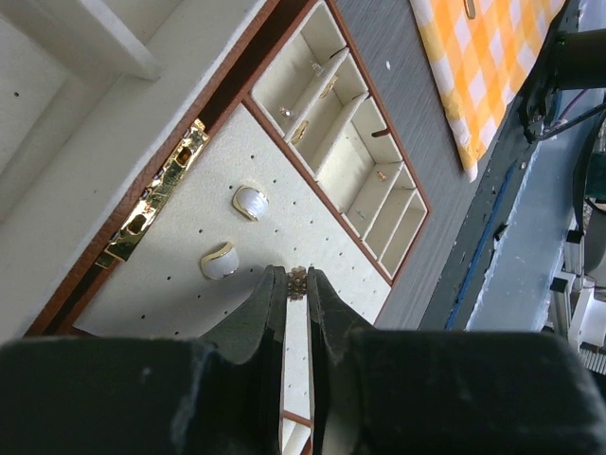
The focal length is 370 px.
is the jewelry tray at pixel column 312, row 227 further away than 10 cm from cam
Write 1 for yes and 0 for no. 1
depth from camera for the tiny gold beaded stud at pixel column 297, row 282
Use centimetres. 14.9 cm
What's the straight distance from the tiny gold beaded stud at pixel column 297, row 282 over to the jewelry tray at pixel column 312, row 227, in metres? 0.029 m
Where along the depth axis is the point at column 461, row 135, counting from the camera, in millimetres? 293 mm
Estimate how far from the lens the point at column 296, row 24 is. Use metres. 0.140 m
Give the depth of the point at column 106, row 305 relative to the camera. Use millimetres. 109 mm
